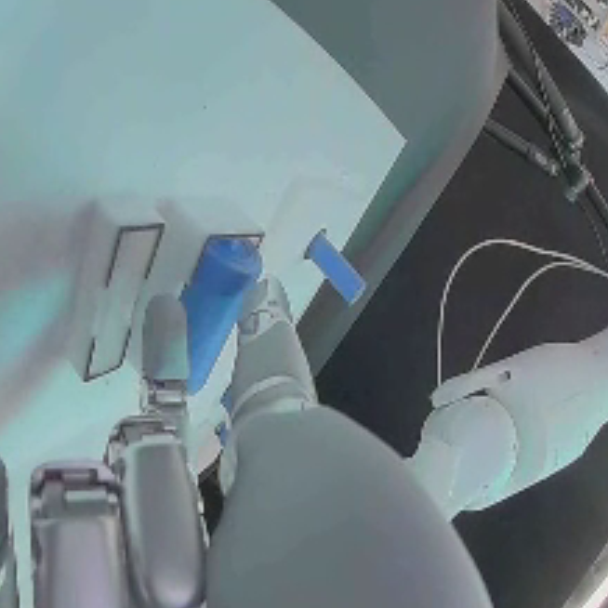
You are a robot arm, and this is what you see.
measured depth of the upright blue block at <221, 299> (cm) ... 13.9
camera-to-point at <531, 299> distance (cm) ... 67.0
the point at <126, 358> camera depth (cm) ... 13.6
the point at <257, 177> observed depth (cm) ... 16.7
nearest to cam (the point at <37, 397>|the point at <545, 377>) ... point at <37, 397>
distance the upright blue block at <221, 299> to the point at <126, 358> (cm) ... 4.2
distance the point at <545, 377> to the point at <218, 51> (cm) ... 38.6
